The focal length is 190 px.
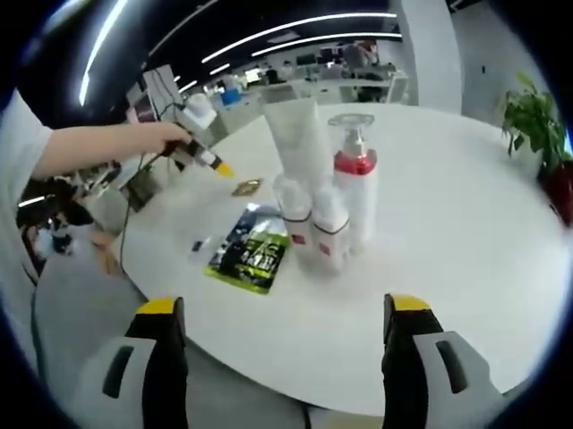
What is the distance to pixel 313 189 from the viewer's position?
16.6 centimetres

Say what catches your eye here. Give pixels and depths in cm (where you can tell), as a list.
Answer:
- round white table (466, 223)
- small gold foil packet (247, 187): 43.3 cm
- tall white squeeze tube (300, 138): 18.1 cm

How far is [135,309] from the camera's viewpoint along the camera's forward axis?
0.240 metres

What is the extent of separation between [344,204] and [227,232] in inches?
9.12

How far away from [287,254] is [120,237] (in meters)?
0.576

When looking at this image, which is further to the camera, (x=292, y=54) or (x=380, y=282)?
(x=292, y=54)

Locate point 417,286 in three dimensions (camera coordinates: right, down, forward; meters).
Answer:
(0.161, 0.085, 0.174)

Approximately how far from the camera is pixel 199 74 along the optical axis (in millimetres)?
3439

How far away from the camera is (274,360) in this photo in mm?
160

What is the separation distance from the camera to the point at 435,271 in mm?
177

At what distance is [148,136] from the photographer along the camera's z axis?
253 millimetres

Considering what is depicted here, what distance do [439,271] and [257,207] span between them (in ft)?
1.058

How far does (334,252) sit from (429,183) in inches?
10.92

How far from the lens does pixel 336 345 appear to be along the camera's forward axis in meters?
0.158

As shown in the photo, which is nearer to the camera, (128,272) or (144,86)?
(128,272)

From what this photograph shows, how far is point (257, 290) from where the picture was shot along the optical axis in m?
0.231

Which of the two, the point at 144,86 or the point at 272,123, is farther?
the point at 144,86

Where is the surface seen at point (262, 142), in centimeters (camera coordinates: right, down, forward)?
(-7.5, -26.5, 65.0)
